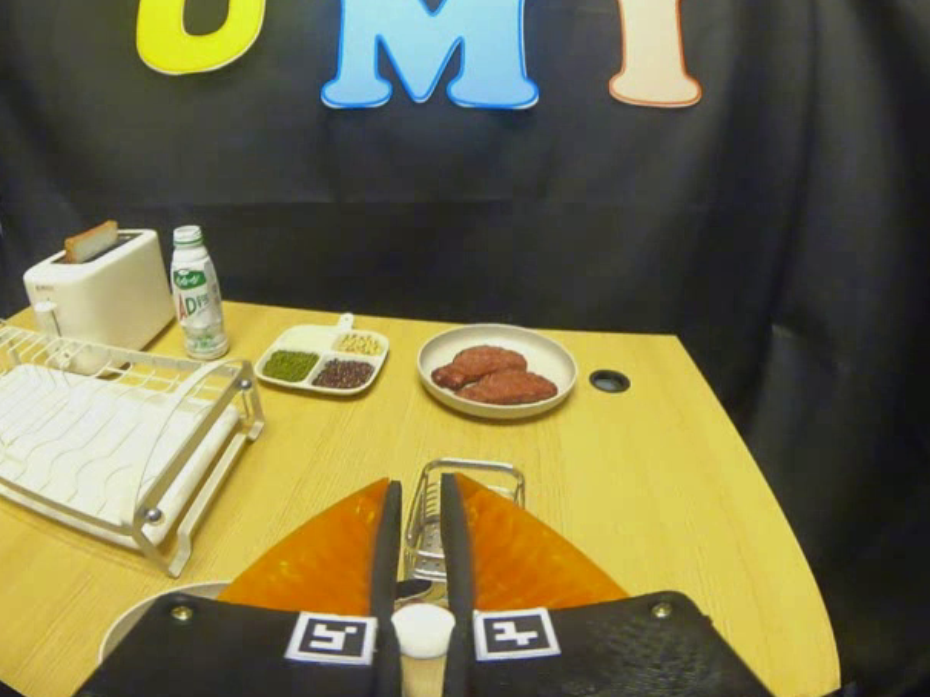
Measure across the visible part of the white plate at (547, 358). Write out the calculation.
Real span ≈ 20.4 cm
Edge pixels: (417, 360), (573, 382)
Span in the image = √((573 - 417)² + (382 - 360)²) = 158 px
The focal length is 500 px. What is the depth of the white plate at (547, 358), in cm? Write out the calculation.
Depth = focal length · real span / span in the image = 500 · 20.4 / 158 = 64.6 cm
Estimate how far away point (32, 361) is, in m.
0.527
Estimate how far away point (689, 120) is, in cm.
73.0
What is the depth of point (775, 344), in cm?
76.0
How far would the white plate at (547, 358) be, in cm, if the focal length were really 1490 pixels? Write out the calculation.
Depth = focal length · real span / span in the image = 1490 · 20.4 / 158 = 192.4 cm
